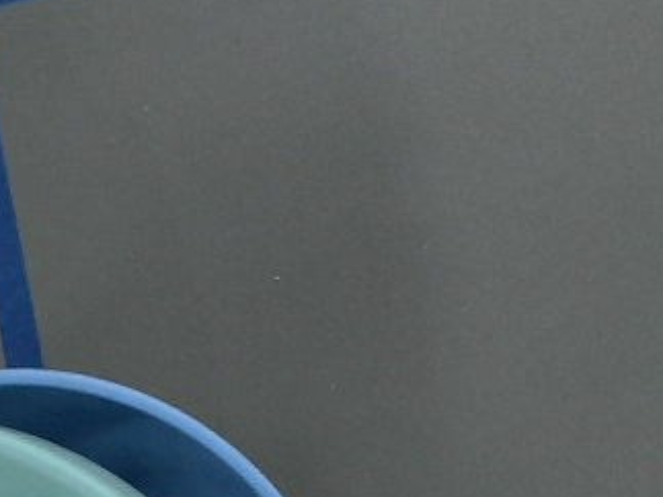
Question: Say the depth of pixel column 446, row 331.
(1) 14.6 cm
(2) 23.8 cm
(3) 8.9 cm
(4) 38.8 cm
Answer: 2

Question: Please tell me the depth of pixel column 641, row 194 as seen from the camera.
(1) 48.8 cm
(2) 24.3 cm
(3) 12.1 cm
Answer: 2

Question: the depth at pixel column 3, row 46?
(1) 5.6 cm
(2) 11.6 cm
(3) 50.1 cm
(4) 24.1 cm
Answer: 4

Question: i need the depth for pixel column 466, row 40
(1) 24.5 cm
(2) 8.9 cm
(3) 14.8 cm
Answer: 1

Question: Judging from the image, how far is pixel column 208, row 380 from pixel column 446, row 331?
(1) 3.4 cm
(2) 6.0 cm
(3) 1.9 cm
Answer: 2

Question: I need the actual distance from pixel column 44, row 251 to pixel column 466, row 40, not the on-screen one.
(1) 11.9 cm
(2) 19.8 cm
Answer: 1

